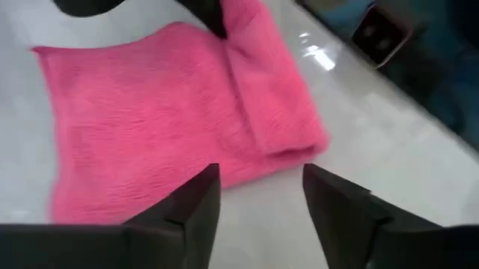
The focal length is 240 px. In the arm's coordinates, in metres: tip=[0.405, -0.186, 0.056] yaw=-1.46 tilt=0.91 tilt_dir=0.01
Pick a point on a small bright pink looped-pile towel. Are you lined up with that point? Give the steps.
Small bright pink looped-pile towel: at (182, 100)
Where the gripper would land if lowered straight down: (248, 209)
Offset right in the image: about -0.050 m
Offset up in the image: about 0.077 m
Image right, in the arm's axes = (cos(yaw), sin(yaw)) = (cos(-1.46), sin(-1.46)) = (0.111, -0.994)
Image up, in the arm's axes = (-sin(yaw), cos(yaw)) = (0.994, 0.111)
Move = offset right * image right + offset up * image up = -0.050 * (0.111, -0.994) + 0.077 * (0.994, 0.111) = (0.071, 0.058) m
Goal = tip + move = (0.405, -0.186) + (0.071, 0.058) = (0.476, -0.128) m
Distance to move = sqrt(0.071^2 + 0.058^2) = 0.092 m
Lined up (within 0.02 m)? 0.092 >= 0.02, so no
